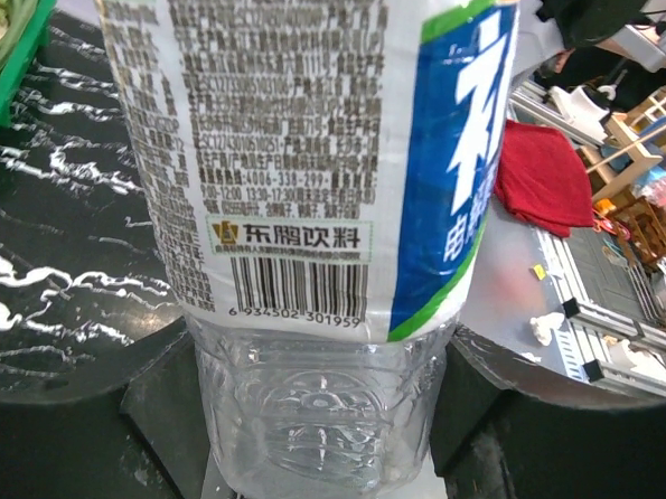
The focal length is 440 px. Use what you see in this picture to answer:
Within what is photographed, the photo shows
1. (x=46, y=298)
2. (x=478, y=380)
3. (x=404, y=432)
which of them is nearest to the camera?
(x=478, y=380)

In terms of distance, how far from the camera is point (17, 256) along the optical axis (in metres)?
0.379

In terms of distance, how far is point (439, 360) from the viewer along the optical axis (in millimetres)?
100

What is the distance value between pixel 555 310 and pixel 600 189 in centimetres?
287.6

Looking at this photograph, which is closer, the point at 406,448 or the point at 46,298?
the point at 406,448

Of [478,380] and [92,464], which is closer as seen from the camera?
[92,464]

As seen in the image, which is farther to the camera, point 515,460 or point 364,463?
point 364,463

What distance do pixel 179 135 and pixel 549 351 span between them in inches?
27.55

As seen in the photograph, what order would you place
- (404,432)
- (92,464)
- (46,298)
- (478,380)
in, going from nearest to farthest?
1. (92,464)
2. (478,380)
3. (404,432)
4. (46,298)

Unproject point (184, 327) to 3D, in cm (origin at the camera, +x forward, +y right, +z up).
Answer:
(11.3, -3.9, -2.0)

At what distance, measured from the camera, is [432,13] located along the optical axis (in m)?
0.054

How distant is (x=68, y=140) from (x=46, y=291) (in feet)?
0.619

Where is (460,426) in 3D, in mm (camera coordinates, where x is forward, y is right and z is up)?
(96, 28, -39)

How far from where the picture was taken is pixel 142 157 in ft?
0.223

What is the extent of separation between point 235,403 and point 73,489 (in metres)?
0.039

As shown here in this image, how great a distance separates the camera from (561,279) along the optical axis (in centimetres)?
78.7

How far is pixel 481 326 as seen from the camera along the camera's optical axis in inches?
24.20

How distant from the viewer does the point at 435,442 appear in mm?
118

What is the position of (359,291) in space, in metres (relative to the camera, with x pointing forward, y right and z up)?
(0.076, 0.005, -0.007)

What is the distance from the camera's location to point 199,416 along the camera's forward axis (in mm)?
113

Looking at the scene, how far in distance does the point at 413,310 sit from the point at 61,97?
1.860ft

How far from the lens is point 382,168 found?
64 millimetres
